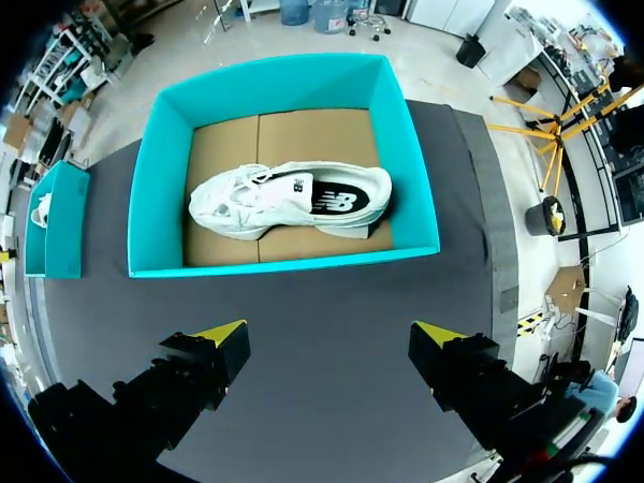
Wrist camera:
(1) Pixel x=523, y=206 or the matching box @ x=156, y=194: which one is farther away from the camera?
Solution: Pixel x=523, y=206.
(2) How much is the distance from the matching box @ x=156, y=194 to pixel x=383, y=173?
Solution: ~0.320 meters.
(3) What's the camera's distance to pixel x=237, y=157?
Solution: ~0.362 meters.
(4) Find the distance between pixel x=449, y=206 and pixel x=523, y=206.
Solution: ~1.491 meters.
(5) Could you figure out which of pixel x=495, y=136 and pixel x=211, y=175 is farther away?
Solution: Pixel x=495, y=136.
